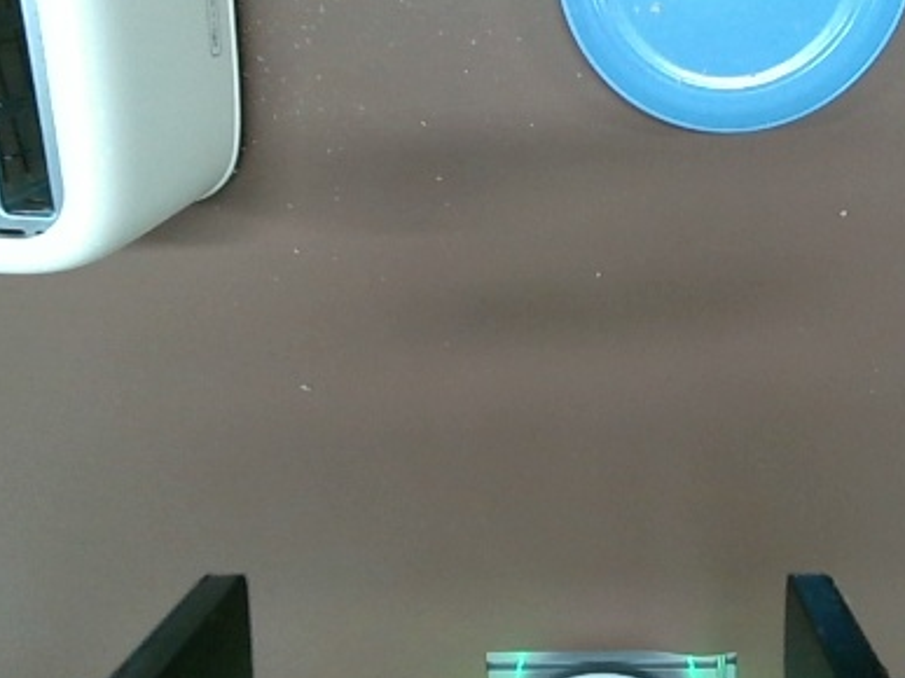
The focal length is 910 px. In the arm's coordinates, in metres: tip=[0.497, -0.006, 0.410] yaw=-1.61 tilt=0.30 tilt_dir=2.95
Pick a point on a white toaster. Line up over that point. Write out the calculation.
White toaster: at (33, 31)
Where the gripper would land: (592, 97)
Gap right in the picture ~ -0.235 m
Gap up in the picture ~ 0.067 m
Picture right, in the arm's axes = (cos(yaw), sin(yaw)) = (cos(-1.61), sin(-1.61)) = (-0.039, -0.999)
Picture up, in the arm's axes = (-sin(yaw), cos(yaw)) = (0.999, -0.039)
Move = gap right * picture right + gap up * picture up = -0.235 * (-0.039, -0.999) + 0.067 * (0.999, -0.039) = (0.076, 0.232) m
Goal = tip + move = (0.497, -0.006) + (0.076, 0.232) = (0.573, 0.226) m
Length of the move = sqrt(0.076**2 + 0.232**2) = 0.244 m
Lined up before moving (within 0.02 m)? 0.244 >= 0.02, so no
